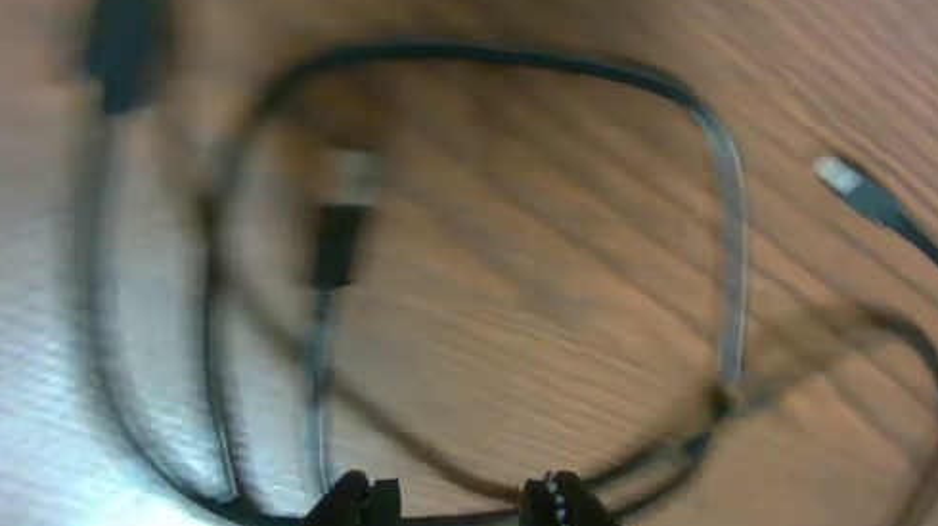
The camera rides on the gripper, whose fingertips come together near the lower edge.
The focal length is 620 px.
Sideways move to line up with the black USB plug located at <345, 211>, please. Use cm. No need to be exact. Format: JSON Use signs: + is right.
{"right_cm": -3}
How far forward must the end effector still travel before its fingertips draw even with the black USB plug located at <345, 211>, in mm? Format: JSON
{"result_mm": 75}
